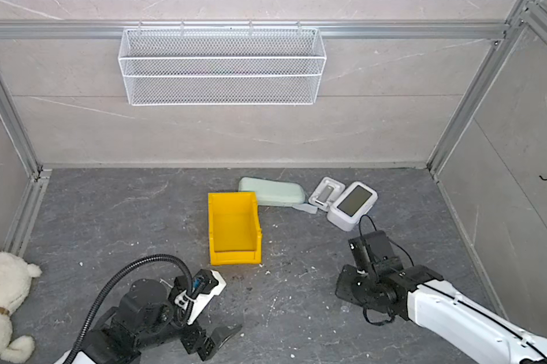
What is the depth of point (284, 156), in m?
1.260
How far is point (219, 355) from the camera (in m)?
0.882
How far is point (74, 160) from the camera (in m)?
1.259
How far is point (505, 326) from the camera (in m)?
0.506
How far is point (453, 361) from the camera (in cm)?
88.0
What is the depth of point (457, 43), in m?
0.988
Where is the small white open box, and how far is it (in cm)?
(323, 196), 114.4 cm
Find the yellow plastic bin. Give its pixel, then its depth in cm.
(234, 224), 113.7 cm
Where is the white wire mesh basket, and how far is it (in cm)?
(156, 74), 102.3 cm
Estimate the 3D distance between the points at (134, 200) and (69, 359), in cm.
64.1
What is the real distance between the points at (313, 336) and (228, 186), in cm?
47.1
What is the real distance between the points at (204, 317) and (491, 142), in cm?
83.1
